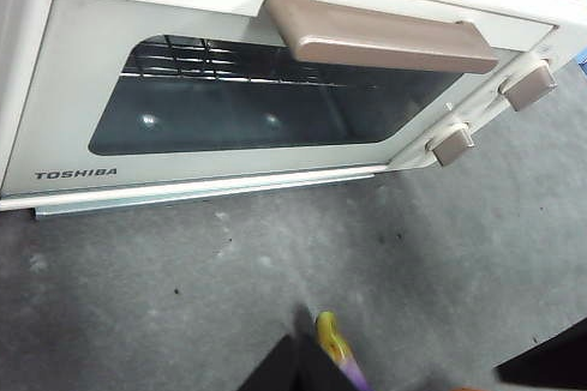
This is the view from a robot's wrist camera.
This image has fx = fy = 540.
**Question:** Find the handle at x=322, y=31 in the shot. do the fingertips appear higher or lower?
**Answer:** lower

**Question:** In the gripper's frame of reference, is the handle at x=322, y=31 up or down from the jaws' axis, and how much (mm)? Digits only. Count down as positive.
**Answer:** -64

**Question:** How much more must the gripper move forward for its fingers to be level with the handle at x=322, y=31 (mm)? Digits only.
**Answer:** 118

